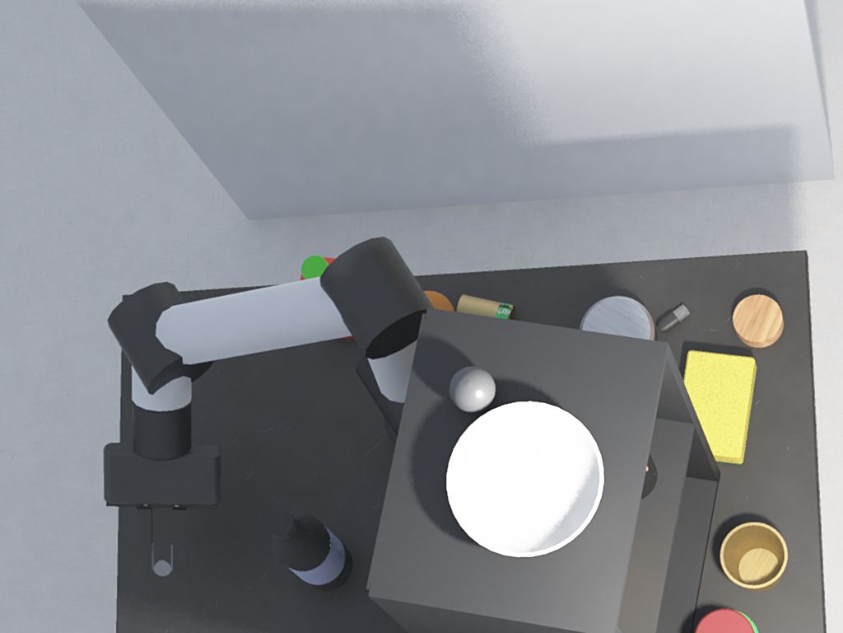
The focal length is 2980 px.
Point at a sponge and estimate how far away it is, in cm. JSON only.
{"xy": [722, 400], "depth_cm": 327.8}
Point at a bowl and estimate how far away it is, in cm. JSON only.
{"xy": [524, 479], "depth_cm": 276.8}
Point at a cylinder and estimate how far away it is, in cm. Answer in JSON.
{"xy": [758, 321], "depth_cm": 331.1}
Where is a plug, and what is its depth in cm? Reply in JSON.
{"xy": [672, 319], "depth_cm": 334.2}
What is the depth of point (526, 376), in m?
2.80
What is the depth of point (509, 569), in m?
2.75
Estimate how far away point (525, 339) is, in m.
2.81
